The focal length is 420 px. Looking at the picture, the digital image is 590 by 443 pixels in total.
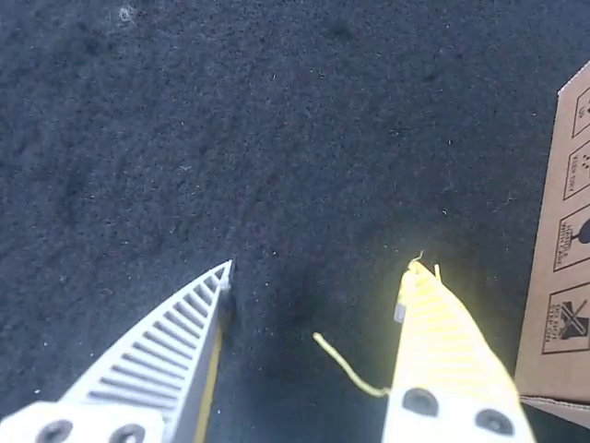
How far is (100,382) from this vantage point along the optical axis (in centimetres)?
8.7

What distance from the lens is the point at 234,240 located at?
18.6 cm

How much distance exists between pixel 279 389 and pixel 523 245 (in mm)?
126

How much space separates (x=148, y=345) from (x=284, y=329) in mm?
82

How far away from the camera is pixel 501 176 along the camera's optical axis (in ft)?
0.664

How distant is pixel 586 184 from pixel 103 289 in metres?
0.195

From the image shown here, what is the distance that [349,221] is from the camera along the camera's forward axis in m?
0.196

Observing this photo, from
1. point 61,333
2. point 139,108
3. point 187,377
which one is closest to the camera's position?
point 187,377

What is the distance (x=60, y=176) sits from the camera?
0.649 feet

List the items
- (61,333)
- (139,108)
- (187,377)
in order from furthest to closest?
(139,108) → (61,333) → (187,377)

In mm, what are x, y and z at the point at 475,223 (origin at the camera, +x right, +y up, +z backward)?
(87, -4, -192)

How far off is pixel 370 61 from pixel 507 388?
0.188m

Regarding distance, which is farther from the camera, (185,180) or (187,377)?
(185,180)

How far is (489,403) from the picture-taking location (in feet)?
0.266

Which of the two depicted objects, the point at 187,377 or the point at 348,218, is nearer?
the point at 187,377

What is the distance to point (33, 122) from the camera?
21.5 cm

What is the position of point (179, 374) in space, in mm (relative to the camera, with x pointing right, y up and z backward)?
(-23, -34, -91)

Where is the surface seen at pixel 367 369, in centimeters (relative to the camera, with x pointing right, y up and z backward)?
(3.3, -6.1, -16.6)

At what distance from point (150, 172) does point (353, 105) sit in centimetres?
10.8

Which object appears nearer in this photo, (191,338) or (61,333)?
(191,338)

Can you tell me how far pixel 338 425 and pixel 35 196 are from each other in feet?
0.540

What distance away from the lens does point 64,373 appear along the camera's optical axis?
0.530 ft

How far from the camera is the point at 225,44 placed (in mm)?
235
